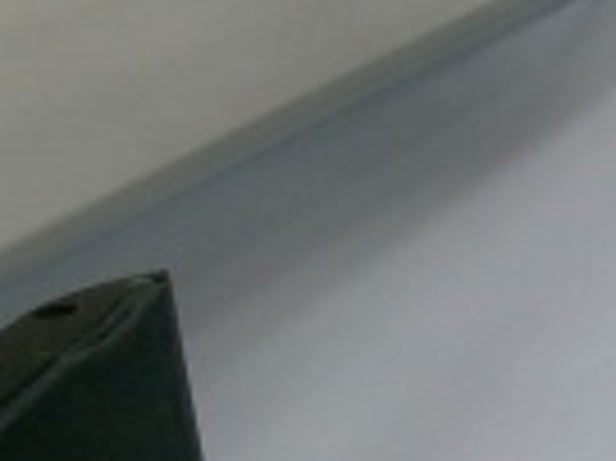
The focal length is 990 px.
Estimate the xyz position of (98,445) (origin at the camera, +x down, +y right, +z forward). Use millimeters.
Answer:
(17, -16, 84)

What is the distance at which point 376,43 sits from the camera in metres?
0.319

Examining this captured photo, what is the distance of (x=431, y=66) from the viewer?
0.336 meters

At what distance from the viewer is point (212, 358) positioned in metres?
0.253

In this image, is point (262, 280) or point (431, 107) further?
point (431, 107)

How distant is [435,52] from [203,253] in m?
0.109

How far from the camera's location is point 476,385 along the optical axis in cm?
24.9

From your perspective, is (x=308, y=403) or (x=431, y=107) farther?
(x=431, y=107)

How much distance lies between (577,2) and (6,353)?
1.071 ft

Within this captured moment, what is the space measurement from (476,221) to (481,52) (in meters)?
0.081

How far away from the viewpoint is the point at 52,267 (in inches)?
10.62

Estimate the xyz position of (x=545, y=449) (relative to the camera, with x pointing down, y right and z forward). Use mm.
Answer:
(54, 58, 236)

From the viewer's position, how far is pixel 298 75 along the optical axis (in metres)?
0.306

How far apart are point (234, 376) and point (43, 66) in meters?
0.108

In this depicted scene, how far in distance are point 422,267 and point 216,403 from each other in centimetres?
6.9

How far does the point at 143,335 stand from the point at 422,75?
25.7 centimetres

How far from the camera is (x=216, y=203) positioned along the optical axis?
28.9 cm

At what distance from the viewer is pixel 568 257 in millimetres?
281

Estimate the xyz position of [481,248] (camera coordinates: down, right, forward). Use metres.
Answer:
(0.005, 0.050, 0.282)

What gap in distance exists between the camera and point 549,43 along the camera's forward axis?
35.2cm

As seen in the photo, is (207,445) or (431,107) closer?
(207,445)
